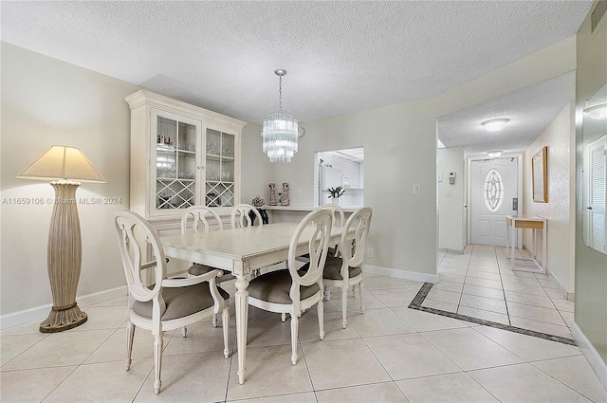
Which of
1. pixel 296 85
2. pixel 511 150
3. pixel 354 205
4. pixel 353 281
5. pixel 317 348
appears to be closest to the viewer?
pixel 317 348

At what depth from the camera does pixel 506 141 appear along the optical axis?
4.59m

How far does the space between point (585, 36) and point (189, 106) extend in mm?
3362

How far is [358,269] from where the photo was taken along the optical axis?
7.97 feet

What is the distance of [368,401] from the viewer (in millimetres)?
1378

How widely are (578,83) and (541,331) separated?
6.04 feet

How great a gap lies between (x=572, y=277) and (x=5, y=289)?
510 cm

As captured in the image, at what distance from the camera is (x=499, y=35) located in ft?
6.58

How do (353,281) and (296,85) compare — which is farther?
(296,85)

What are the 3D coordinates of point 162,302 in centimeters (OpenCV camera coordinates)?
(-77, 55, 149)

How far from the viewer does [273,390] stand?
4.80ft

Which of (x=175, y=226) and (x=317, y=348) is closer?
(x=317, y=348)

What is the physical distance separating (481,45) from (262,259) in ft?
7.66

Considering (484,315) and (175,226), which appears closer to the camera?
(484,315)

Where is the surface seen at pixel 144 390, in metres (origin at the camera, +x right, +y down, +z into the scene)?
(-0.85, 1.01, 1.46)

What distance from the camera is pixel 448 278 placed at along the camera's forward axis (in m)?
3.56

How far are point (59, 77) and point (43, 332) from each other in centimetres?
212

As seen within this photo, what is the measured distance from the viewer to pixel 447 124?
141 inches

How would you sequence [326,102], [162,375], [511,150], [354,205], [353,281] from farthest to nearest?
1. [354,205]
2. [511,150]
3. [326,102]
4. [353,281]
5. [162,375]

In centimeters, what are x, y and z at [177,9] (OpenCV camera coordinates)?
(-80, -123, 174)

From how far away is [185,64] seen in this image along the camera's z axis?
244 centimetres

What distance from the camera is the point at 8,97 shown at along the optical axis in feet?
7.04

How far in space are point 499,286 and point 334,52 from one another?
10.4 ft
